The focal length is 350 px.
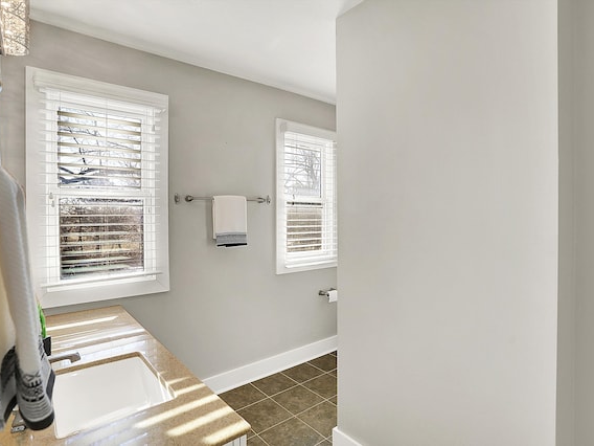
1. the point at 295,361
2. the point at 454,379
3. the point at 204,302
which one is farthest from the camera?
the point at 295,361

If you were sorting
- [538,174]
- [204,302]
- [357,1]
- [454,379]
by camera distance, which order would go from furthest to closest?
1. [204,302]
2. [357,1]
3. [454,379]
4. [538,174]

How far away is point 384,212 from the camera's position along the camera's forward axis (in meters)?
1.80

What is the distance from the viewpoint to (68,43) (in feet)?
6.82

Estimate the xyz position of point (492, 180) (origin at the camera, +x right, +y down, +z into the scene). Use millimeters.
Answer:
(770, -167, 1401)

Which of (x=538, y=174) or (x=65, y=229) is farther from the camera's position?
(x=65, y=229)

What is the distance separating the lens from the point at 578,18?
1324 millimetres

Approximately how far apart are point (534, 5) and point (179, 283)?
243cm

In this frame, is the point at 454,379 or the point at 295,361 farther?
the point at 295,361

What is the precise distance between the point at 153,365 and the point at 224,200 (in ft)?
4.59

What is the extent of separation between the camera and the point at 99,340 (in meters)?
1.70

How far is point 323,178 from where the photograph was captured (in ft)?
11.5

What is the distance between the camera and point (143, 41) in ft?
7.48

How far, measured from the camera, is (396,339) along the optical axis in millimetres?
1762

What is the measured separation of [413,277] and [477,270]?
0.30m

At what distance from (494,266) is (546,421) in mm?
565

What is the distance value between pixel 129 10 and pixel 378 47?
139 cm

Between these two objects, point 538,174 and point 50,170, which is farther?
point 50,170

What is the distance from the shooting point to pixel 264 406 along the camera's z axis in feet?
8.28

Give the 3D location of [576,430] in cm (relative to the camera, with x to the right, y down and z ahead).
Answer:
(107, 79, 135)

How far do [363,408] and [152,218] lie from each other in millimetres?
1763

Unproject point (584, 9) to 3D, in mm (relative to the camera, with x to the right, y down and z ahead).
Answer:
(1061, -787, 1313)

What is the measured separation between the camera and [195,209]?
2591 millimetres
